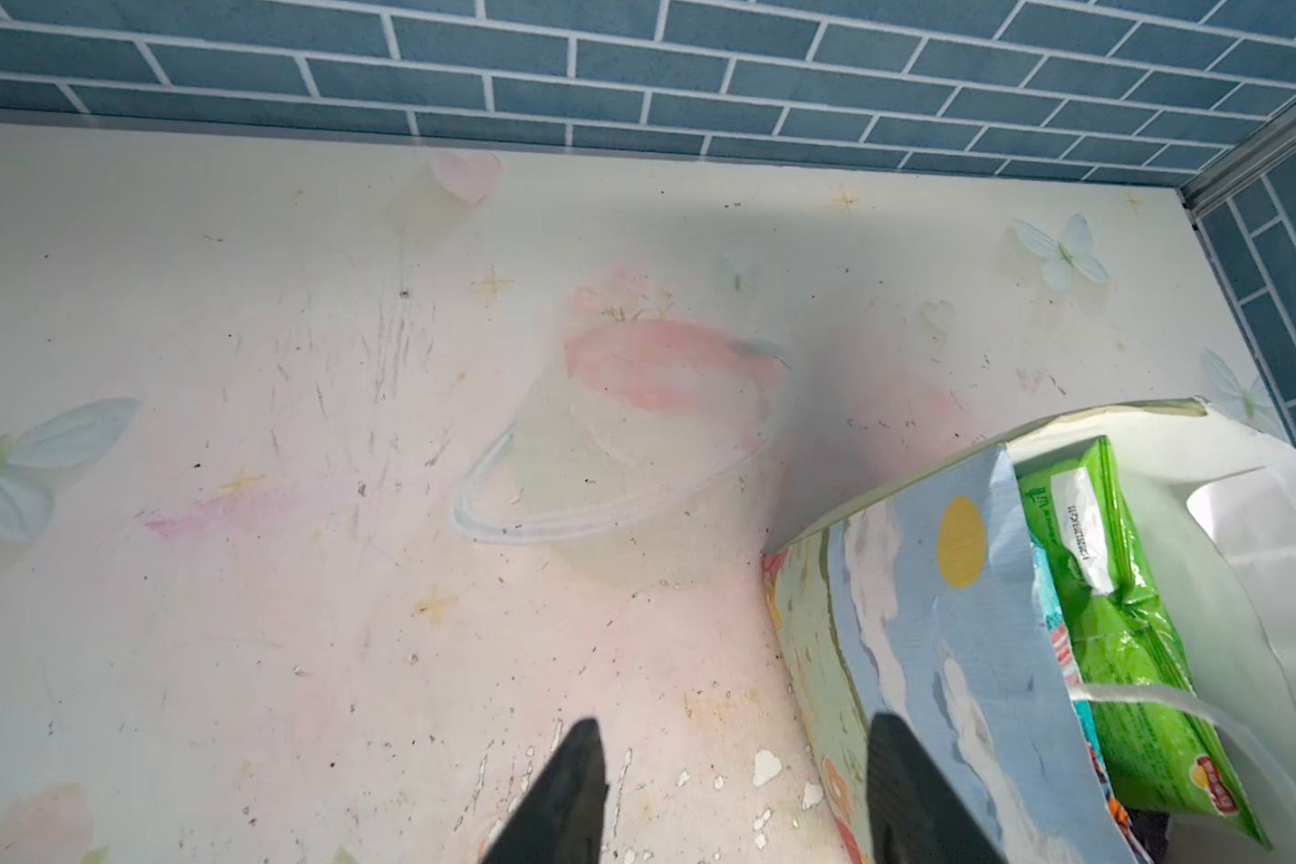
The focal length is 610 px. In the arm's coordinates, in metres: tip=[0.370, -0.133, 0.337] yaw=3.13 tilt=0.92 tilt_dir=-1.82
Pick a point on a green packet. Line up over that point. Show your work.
Green packet: at (1169, 765)
Going straight down, the gripper lands at: (580, 684)
Gap right in the picture ≈ 0.235 m
Gap up in the picture ≈ -0.028 m
Picture right, in the arm's axes = (cos(yaw), sin(yaw)) = (cos(3.13), sin(3.13)) = (-1.000, 0.012)
Picture up, in the arm's axes = (-sin(yaw), cos(yaw)) = (-0.012, -1.000)
Move = gap right · picture right + gap up · picture up = 0.235 · (-1.000, 0.012) + (-0.028) · (-0.012, -1.000) = (-0.235, 0.031) m
Goal = tip + move = (0.370, -0.133) + (-0.235, 0.031) = (0.135, -0.102) m
Distance to move = √((-0.235)² + 0.031²) = 0.237 m
Already lined up (within 0.02 m)? 0.237 ≥ 0.02, so no
